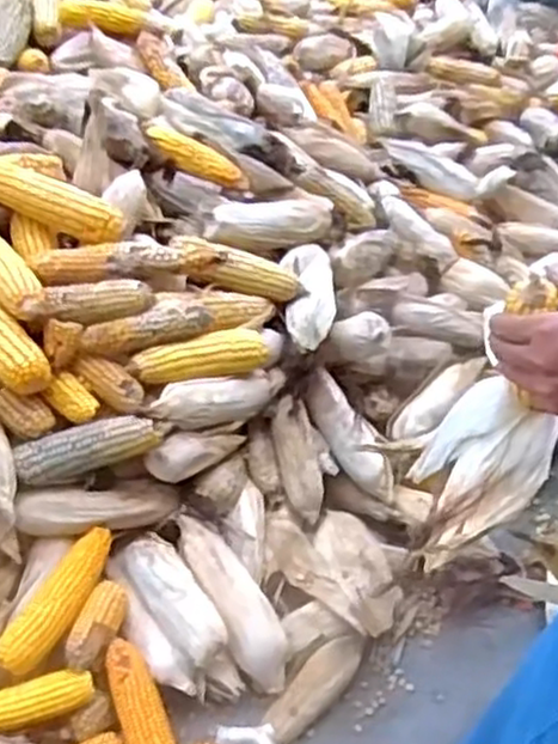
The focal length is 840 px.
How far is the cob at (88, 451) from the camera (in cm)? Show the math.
Endpoints: (17, 477), (162, 427)
True size ≈ 16.3 cm
Apparent size = sqrt((162 - 17)^2 + (477 - 427)^2) = 153 px
Distance = focal length * true size / apparent size = 840 * 16.3 / 153 = 89.5 cm
